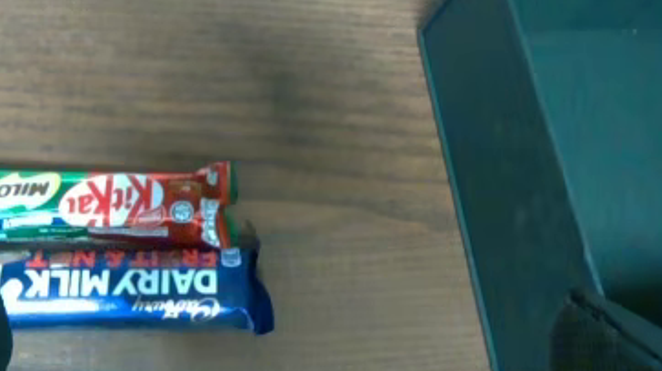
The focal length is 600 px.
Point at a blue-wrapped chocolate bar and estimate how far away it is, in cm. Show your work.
Pixel: (170, 289)
Opposite edges: (81, 326), (84, 249)
Span in the image = sqrt((84 - 81)**2 + (326 - 249)**2) = 77 px
Real span ~ 2.9 cm
Distance = focal length * real span / span in the image = 600 * 2.9 / 77 = 22.6 cm
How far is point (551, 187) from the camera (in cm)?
21.7
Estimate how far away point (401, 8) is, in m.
0.330
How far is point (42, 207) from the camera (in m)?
0.234
